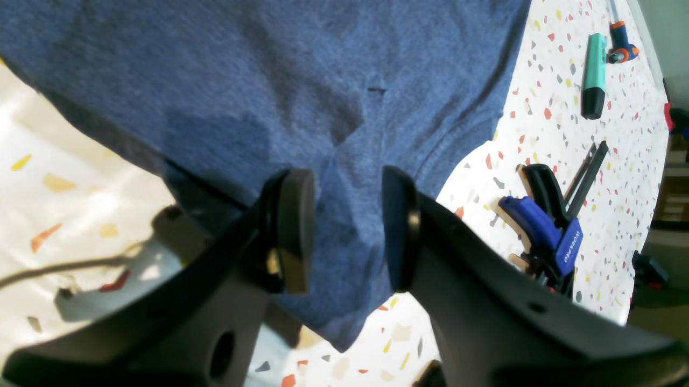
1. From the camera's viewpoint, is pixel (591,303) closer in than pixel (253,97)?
No.
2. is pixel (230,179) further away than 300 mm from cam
No.
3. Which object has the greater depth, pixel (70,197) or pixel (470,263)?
pixel (70,197)
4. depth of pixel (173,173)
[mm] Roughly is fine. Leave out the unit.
135
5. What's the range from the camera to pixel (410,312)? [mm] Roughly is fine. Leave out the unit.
230
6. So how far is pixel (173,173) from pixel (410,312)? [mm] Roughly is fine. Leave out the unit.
191
